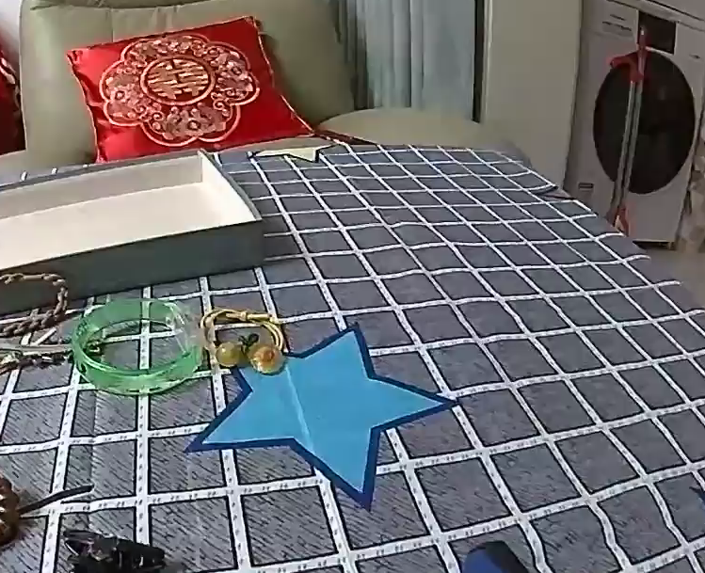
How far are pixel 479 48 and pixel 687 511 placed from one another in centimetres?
116.6

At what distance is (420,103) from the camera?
4.241ft

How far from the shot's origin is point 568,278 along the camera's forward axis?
0.435 metres

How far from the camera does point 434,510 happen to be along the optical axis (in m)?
0.231

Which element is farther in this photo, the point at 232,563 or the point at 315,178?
the point at 315,178

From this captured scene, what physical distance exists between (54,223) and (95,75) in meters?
0.740

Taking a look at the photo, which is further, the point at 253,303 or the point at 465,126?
the point at 465,126

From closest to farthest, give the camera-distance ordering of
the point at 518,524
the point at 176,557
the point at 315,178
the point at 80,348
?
the point at 176,557, the point at 518,524, the point at 80,348, the point at 315,178

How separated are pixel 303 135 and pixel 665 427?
0.910 metres

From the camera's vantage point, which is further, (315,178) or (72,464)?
(315,178)

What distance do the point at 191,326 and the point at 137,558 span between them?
15.6 cm

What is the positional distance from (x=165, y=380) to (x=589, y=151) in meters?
1.715

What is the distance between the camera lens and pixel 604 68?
1572 millimetres

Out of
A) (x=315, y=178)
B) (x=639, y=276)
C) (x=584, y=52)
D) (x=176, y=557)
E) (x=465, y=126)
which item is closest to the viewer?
(x=176, y=557)

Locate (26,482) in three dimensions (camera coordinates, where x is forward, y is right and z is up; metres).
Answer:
(0.220, -0.145, -0.086)

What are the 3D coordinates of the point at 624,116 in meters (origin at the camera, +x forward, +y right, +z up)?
(1.551, 0.830, 0.525)

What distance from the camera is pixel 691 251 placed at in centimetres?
201.5

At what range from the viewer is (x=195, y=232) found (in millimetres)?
378

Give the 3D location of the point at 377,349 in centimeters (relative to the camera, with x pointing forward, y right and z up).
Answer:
(33.2, 1.5, -3.6)

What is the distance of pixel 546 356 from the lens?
34.0 centimetres

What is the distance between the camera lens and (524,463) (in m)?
0.259

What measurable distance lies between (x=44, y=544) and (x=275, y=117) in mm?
1000

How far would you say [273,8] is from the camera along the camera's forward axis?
1291 mm
